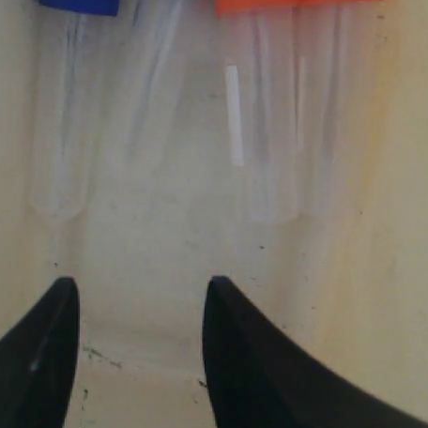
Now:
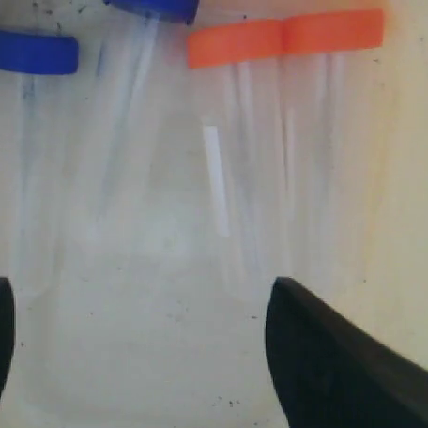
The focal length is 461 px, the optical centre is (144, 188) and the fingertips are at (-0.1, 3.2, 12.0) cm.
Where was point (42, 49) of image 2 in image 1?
out of view
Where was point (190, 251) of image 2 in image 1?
[209, 185]
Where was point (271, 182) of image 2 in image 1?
[283, 124]
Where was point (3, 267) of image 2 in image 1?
[44, 191]
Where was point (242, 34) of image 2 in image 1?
out of view
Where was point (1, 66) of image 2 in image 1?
[53, 5]
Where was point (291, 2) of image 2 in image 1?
out of view
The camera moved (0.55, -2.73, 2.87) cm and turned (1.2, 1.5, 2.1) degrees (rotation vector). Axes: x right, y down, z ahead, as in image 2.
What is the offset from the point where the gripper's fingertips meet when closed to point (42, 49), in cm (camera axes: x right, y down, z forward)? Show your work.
In image 1: out of view, so can't triangulate
Estimated depth ~ 16.7 cm
Right of the camera = (x - centre x) * depth / focal length = (42 - 144) * 16.7 / 461 = -3.7 cm
Down from the camera = (y - centre y) * depth / focal length = (49 - 188) * 16.7 / 461 = -5.0 cm
From the fingertips = (right, down, depth) - fingertips = (-3.7, -5.0, 16.7) - (-0.1, 3.2, 12.0) = (-3.6, -8.2, 4.7) cm
Would closing now pinch that exact spot? no
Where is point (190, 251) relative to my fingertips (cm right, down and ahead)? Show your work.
In image 1: (209, 185)
Lens distortion: small
With the camera's turn undone = (209, 185) rotated by (-1.2, -1.5, -2.1) degrees = (197, 192)
Parallax in y = 192 - 251 = -59 px
Pixels from centre = 192 - 188 = 4 px
Depth = (focal length * move down - pixels from centre * move ahead) / parallax = (461 * (-2.73) - 4 * 2.87) / (-59) = (-1258.53 - 11.48) / (-59) = -1270.01 / (-59) = 21.5 cm
Right of the camera = (x - centre x) * depth / focal length = (190 - 144) * 21.5 / 461 = 2.1 cm
Down from the camera = (y - centre y) * depth / focal length = (251 - 188) * 21.5 / 461 = 2.9 cm
From the fingertips = (right, down, depth) - fingertips = (2.1, 2.9, 21.5) - (-0.1, 3.2, 12.0) = (2.2, -0.3, 9.5) cm
Would closing now pinch that exact spot? no
